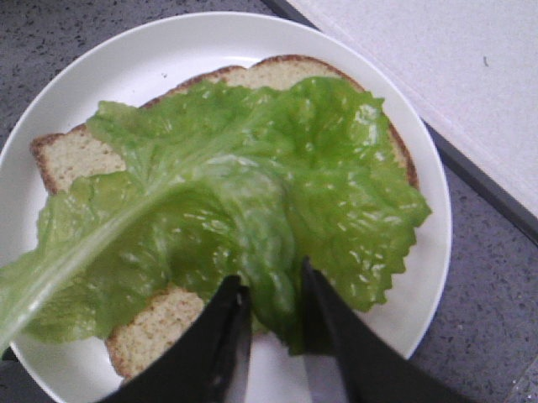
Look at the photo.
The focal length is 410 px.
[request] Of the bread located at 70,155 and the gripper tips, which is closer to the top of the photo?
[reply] the bread located at 70,155
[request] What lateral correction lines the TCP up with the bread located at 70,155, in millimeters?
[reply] 84mm to the left
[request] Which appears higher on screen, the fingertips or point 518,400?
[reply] the fingertips
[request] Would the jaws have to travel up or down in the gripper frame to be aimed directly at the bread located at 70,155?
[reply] up
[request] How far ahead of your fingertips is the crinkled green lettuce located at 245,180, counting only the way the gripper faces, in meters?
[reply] ~0.017m
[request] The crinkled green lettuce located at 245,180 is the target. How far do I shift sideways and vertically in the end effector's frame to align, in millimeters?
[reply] 9mm to the left, 31mm up
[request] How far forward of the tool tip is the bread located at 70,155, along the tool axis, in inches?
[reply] ~2.6in
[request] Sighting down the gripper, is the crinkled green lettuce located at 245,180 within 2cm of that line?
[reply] no
